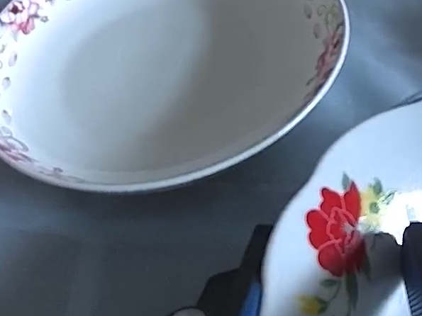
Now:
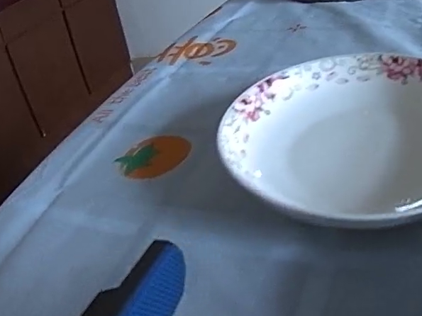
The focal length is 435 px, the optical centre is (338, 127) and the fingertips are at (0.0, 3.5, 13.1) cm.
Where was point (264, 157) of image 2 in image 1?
[33, 84]
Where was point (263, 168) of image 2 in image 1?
[28, 101]
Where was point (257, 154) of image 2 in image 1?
[24, 80]
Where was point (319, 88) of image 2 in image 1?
out of view
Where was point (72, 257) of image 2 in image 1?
out of view
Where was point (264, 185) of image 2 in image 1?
[19, 130]
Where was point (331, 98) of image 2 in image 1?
out of view
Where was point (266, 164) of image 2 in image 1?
[34, 95]
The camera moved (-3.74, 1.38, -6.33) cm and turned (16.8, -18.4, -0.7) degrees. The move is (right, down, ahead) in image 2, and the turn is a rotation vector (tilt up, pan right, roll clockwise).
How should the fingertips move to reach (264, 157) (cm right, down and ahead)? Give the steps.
Match in image 1: (33, 84)
Lens distortion: too large to triangulate
Estimated depth: about 26.6 cm
Right of the camera = (x - centre x) * depth / focal length = (264 - 338) * 26.6 / 435 = -4.5 cm
Down from the camera = (y - centre y) * depth / focal length = (157 - 127) * 26.6 / 435 = 1.8 cm
From the fingertips = (right, down, depth) - fingertips = (-4.5, 1.8, 26.6) - (0.0, 3.5, 13.1) = (-4.5, -1.7, 13.5) cm
If I closed now, would that point be between the fingertips? no
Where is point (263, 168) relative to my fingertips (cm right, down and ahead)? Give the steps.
Match in image 1: (28, 101)
Lens distortion: too large to triangulate
Estimated depth: about 25.6 cm
Right of the camera = (x - centre x) * depth / focal length = (263 - 338) * 25.6 / 435 = -4.4 cm
Down from the camera = (y - centre y) * depth / focal length = (168 - 127) * 25.6 / 435 = 2.4 cm
From the fingertips = (right, down, depth) - fingertips = (-4.4, 2.4, 25.6) - (0.0, 3.5, 13.1) = (-4.4, -1.1, 12.5) cm
If I closed now, would that point be between the fingertips? no
